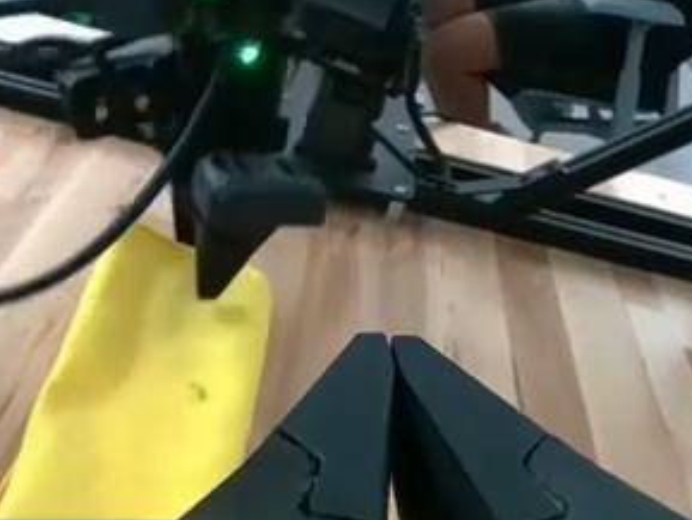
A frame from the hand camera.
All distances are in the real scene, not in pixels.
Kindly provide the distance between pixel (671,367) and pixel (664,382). 1.9 centimetres
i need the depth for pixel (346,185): 57.8 centimetres
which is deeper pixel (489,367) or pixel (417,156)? Pixel (417,156)
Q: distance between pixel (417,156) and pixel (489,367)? 20.7 centimetres
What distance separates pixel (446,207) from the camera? 60.3 centimetres
